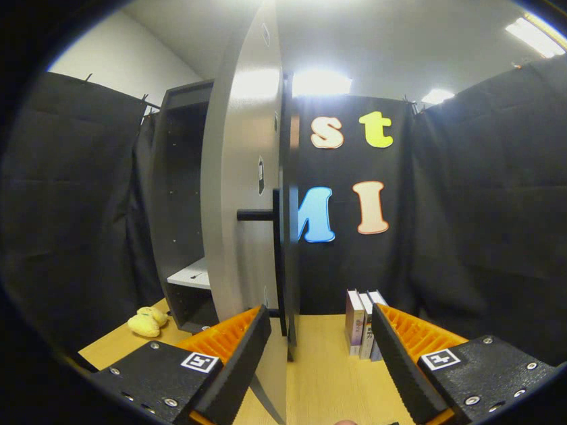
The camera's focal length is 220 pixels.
(1) The pale shelf at [191, 275] — depth (millimetres)? Digits only.
Solution: 599
(2) Depth of the dark cabinet at [179, 193] from the viewer (millimetres)? Digits only.
Solution: 657
(3) Please report the distance between the lens and the spot at [331, 278]. (Unit: millimetres) Digits only.
Solution: 1011
